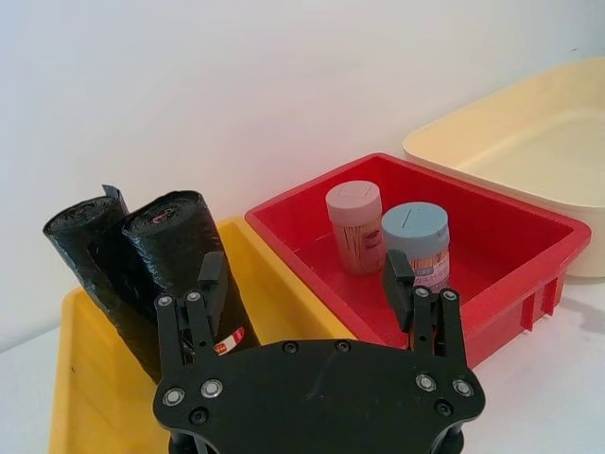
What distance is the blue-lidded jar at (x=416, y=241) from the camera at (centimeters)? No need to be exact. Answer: 27 cm.
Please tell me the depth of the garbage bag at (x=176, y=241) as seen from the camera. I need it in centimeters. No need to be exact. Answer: Close to 19 cm.
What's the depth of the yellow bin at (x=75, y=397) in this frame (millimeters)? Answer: It's 244 mm away.
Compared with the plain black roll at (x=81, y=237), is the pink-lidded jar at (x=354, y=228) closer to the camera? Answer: No
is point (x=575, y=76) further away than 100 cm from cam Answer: No
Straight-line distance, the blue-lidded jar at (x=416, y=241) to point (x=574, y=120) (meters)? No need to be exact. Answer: Roughly 0.45 m.
